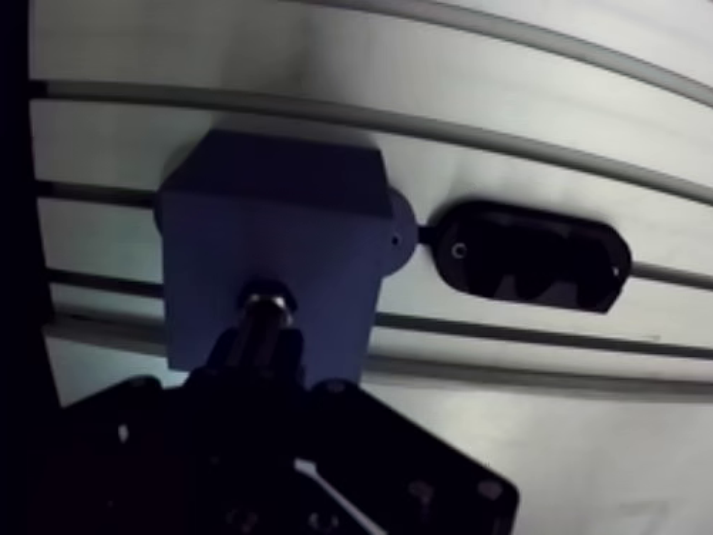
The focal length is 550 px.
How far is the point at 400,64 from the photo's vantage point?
212mm

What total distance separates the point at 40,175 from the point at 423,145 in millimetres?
181

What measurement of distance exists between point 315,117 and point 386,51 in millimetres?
42

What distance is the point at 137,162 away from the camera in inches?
9.06

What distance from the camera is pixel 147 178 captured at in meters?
0.23

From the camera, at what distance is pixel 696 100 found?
0.22m

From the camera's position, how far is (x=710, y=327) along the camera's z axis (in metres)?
0.28

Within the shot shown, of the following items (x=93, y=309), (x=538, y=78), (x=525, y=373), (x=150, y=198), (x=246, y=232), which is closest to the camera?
(x=246, y=232)

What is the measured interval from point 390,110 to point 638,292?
0.17 m

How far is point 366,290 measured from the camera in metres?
0.18

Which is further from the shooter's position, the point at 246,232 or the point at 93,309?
the point at 93,309

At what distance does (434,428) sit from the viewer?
304mm

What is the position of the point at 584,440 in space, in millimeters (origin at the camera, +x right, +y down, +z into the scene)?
(144, 109, 312)

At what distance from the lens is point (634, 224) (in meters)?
0.25

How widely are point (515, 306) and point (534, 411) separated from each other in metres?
0.07

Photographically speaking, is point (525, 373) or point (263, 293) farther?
point (525, 373)

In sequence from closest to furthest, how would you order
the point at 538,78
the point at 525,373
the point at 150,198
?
the point at 538,78 < the point at 150,198 < the point at 525,373

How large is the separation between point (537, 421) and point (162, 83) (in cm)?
26.9

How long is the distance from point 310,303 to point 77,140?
139 millimetres

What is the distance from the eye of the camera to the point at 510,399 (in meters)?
0.29

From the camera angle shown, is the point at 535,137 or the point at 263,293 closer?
the point at 263,293

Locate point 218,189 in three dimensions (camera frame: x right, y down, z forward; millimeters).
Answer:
(-44, -25, 170)

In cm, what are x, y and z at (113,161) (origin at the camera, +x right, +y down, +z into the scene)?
(-11.1, -4.9, 22.9)
